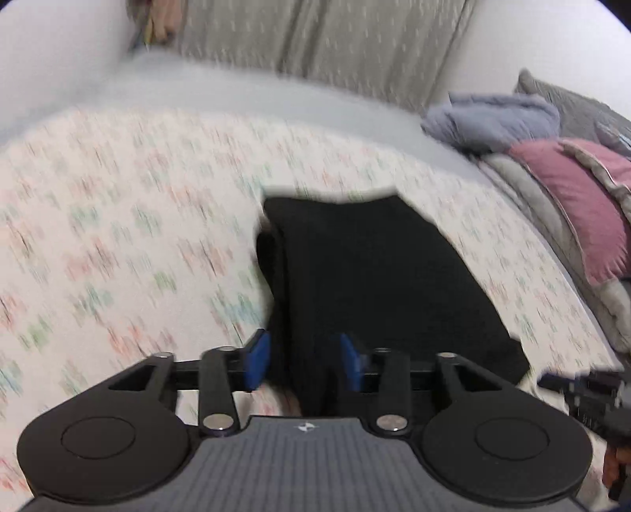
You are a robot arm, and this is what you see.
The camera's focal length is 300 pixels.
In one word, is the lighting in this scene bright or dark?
Bright
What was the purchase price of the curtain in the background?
Cannot be determined from the photo
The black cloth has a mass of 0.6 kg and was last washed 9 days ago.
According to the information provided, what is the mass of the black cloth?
The black cloth has a stated mass of 0.6 kg.
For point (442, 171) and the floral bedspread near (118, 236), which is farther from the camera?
I'd go with point (442, 171).
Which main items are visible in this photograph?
Black cloth, floral bedspread, pillows, curtain, grippers
